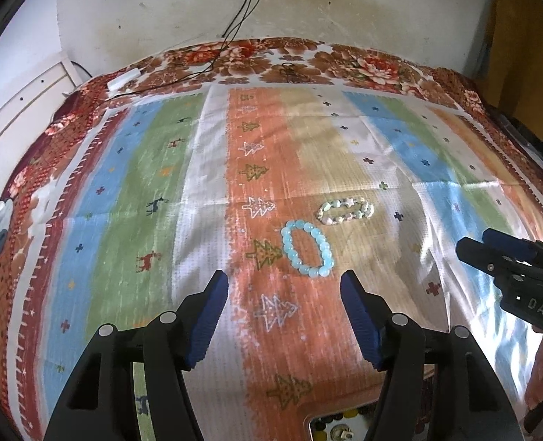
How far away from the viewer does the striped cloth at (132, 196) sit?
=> About 30 cm from the camera.
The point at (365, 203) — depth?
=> 29 cm or so.
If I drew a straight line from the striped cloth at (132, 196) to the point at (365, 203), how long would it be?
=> About 34 cm, straight-line.
